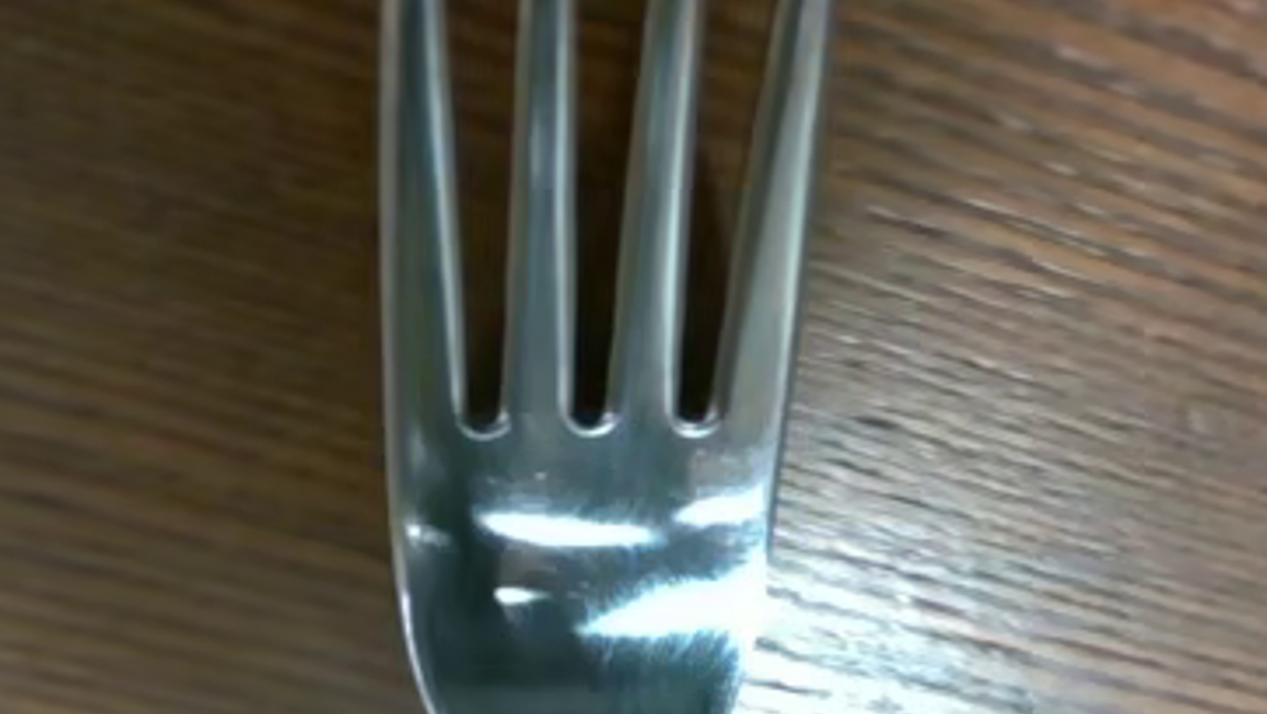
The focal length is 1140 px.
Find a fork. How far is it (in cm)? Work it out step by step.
Position in the image: (579, 530)
Edge pixels: (391, 465), (772, 494)
Apparent span = sqrt((772 - 391)^2 + (494 - 465)^2) = 382 px
True span: about 2.7 cm
Depth = focal length * true span / apparent span = 1140 * 2.7 / 382 = 8.1 cm
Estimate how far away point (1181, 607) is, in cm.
9.0
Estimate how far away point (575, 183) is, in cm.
7.3
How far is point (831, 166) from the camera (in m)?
0.07
